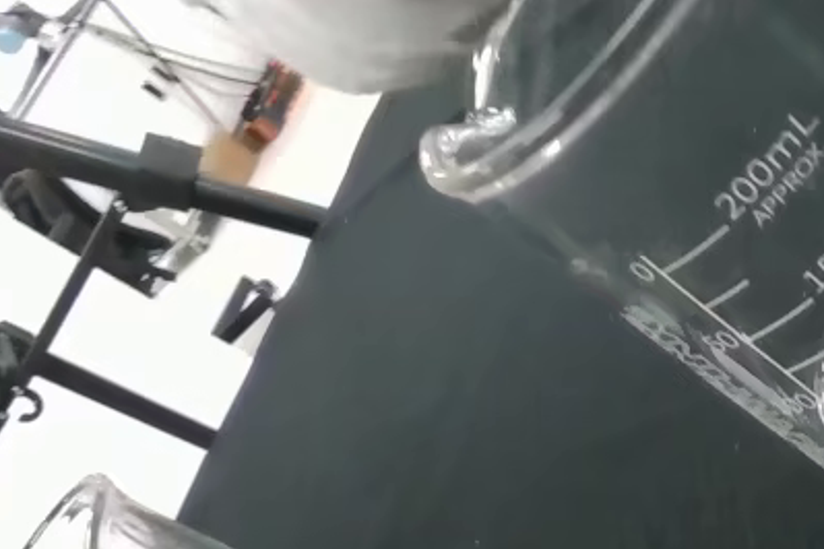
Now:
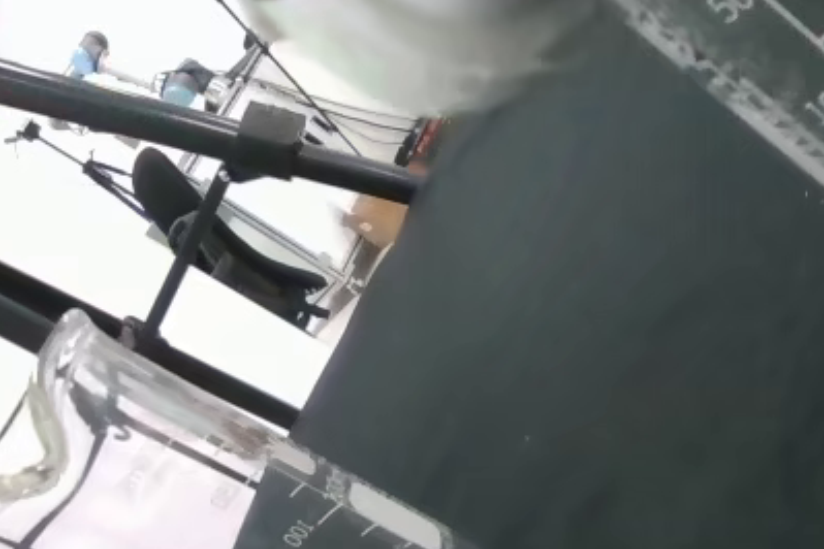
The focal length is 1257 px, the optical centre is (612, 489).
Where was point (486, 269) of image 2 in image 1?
[409, 344]
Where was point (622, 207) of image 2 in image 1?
[552, 322]
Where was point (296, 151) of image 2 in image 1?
[194, 183]
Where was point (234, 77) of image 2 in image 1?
[68, 22]
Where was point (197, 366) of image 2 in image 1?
[72, 372]
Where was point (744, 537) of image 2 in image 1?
out of view
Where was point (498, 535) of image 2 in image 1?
out of view
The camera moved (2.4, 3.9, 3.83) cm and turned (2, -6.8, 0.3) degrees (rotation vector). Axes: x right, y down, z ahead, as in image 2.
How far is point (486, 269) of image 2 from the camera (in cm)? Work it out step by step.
Match in image 1: (409, 344)
Lens distortion: small
Without the rotation = (409, 344) rotated by (-2, 6.8, -0.3) degrees = (560, 390)
Shift in y = 390 − 269 = 121 px
Pixels from centre = 390 − 489 = -99 px
Depth = (focal length × move down − pixels from centre × move ahead) ÷ shift = (1257 × 3.9 − (-99) × 3.83) ÷ 121 = (4902.3 − (-379.17)) ÷ 121 = 5281.47 ÷ 121 = 43.6 cm
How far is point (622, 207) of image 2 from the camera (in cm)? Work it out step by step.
Match in image 1: (552, 322)
Lens distortion: small
Without the rotation = (552, 322) rotated by (-2, 6.8, -0.3) degrees = (701, 366)
Shift in y = 366 − 207 = 159 px
Pixels from centre = 366 − 489 = -123 px
Depth = (focal length × move down − pixels from centre × move ahead) ÷ shift = (1257 × 3.9 − (-123) × 3.83) ÷ 159 = (4902.3 − (-471.09)) ÷ 159 = 5373.39 ÷ 159 = 33.8 cm
